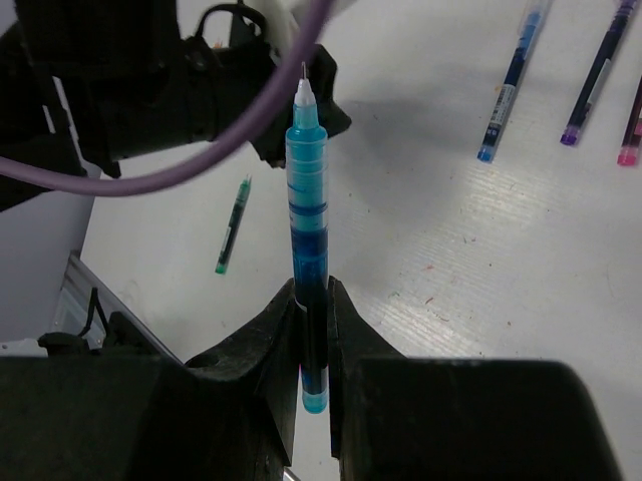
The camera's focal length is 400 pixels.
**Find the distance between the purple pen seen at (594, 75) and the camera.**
26.4 cm, roughly.

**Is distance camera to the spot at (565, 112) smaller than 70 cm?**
yes

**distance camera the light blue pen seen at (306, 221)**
Looks like 9.5 cm.

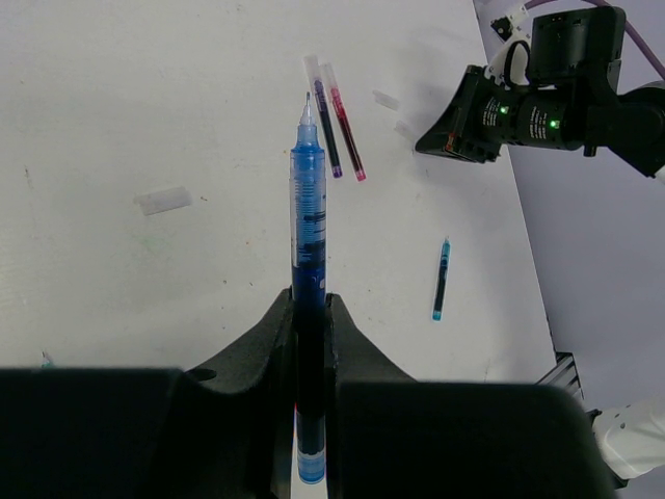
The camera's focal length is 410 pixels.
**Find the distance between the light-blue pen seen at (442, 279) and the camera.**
55.4 cm, roughly.

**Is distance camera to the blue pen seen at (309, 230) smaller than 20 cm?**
yes

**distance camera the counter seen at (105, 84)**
Looks like 32.0 cm.

